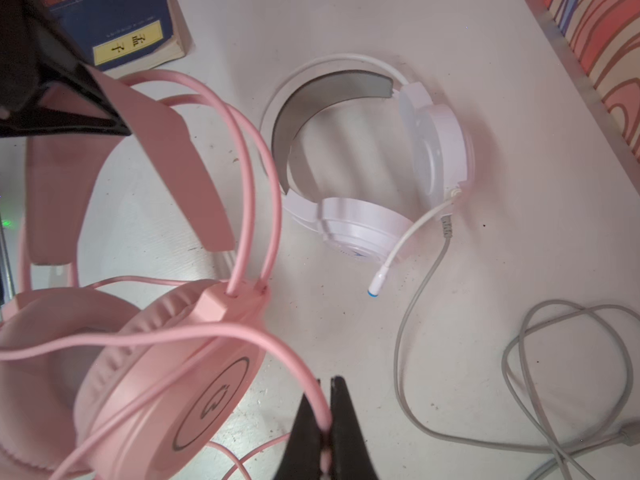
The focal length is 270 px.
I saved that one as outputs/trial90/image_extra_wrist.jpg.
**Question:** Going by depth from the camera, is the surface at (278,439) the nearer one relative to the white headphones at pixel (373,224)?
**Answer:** No.

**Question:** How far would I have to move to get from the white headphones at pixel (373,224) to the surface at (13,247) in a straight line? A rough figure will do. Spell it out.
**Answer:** Forty-three centimetres.

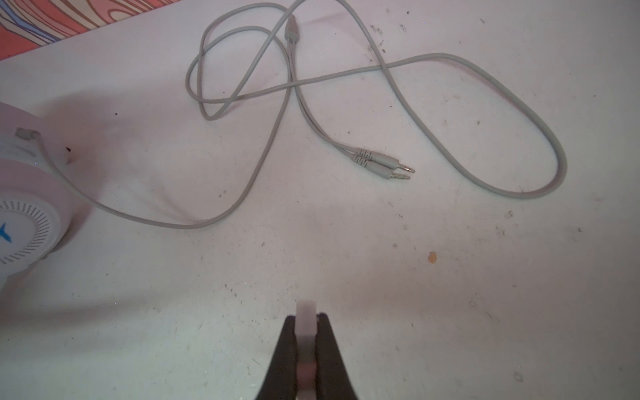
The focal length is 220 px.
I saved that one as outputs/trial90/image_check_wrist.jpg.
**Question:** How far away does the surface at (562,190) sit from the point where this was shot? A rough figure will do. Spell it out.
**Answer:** Sixteen centimetres.

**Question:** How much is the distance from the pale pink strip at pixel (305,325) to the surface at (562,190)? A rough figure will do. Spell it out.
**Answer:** Twenty-one centimetres.

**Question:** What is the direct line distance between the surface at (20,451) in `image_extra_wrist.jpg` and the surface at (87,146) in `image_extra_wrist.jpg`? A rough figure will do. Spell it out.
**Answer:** Seventeen centimetres.

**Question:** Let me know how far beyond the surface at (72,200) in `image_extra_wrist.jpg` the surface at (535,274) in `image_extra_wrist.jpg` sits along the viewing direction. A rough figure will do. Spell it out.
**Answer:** Nine centimetres.

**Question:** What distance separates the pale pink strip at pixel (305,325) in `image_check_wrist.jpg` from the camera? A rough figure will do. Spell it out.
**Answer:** Eight centimetres.

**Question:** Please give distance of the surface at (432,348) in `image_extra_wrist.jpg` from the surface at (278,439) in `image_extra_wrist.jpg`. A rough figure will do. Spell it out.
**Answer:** Eighteen centimetres.

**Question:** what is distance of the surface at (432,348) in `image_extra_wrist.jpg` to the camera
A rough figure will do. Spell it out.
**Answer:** Twenty-eight centimetres.

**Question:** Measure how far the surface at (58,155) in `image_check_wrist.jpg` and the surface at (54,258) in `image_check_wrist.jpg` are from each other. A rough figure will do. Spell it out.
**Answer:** Ten centimetres.

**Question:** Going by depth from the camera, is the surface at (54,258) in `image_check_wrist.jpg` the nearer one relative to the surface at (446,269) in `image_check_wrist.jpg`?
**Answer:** No.

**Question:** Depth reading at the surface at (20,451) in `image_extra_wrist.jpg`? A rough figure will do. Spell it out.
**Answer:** Thirteen centimetres.

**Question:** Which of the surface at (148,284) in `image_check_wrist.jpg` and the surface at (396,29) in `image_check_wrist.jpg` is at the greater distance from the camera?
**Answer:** The surface at (396,29) in `image_check_wrist.jpg`.

